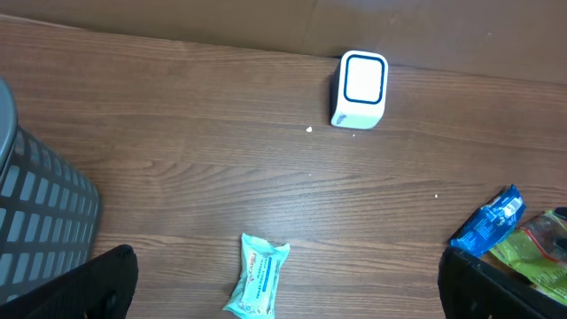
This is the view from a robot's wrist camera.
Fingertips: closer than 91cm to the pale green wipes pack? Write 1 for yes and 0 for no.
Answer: 1
